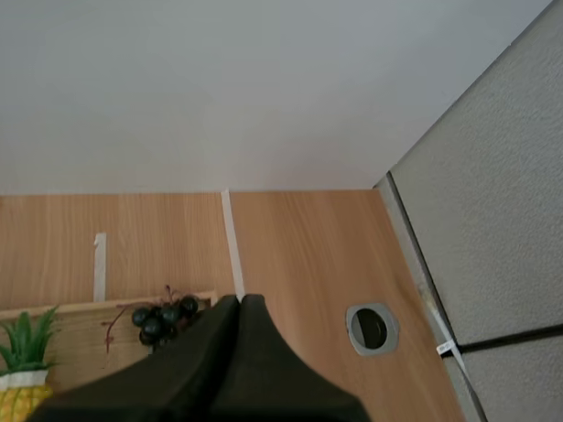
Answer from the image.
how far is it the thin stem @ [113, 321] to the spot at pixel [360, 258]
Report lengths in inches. 13.5
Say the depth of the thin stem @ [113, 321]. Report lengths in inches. 15.3
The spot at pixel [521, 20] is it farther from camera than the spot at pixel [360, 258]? no
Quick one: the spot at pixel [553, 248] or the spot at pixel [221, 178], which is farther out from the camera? spot at pixel [221, 178]
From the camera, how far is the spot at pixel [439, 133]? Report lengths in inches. 19.0
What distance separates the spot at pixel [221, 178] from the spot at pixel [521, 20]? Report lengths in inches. 15.0
